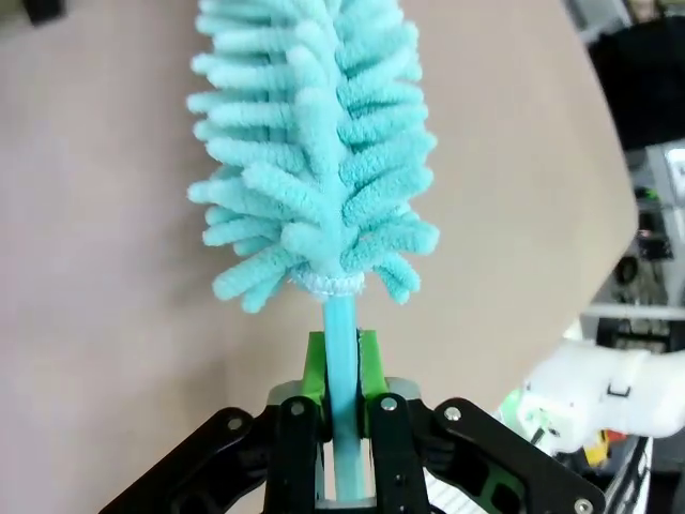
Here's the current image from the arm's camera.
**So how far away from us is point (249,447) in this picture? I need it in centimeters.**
The picture puts point (249,447) at a depth of 9.3 centimetres.

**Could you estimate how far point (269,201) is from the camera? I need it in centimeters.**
The camera's distance to point (269,201) comes out to 10.2 centimetres.

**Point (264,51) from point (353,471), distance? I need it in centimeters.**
Point (264,51) and point (353,471) are 13.4 centimetres apart.

